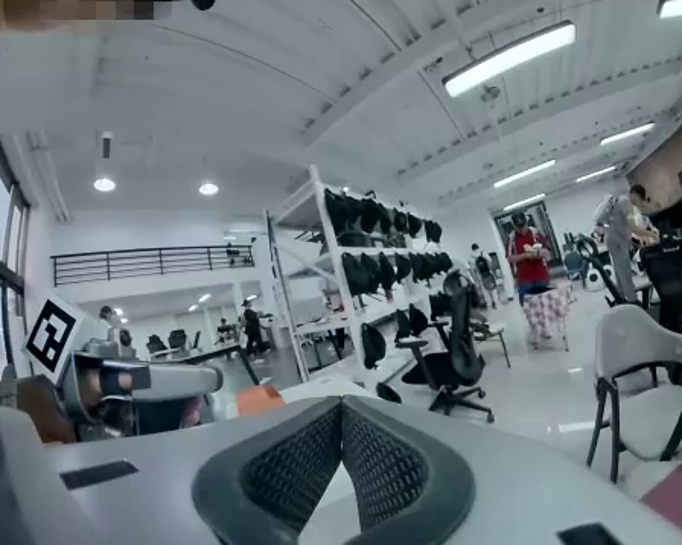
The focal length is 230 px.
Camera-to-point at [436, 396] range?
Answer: 5.7 feet
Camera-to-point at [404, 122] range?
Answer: 7.9 feet
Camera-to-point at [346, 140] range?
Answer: 8.4 feet
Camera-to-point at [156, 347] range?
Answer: 13.3 feet
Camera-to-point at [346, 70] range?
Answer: 5.2 feet
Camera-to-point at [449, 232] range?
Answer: 17.2 feet
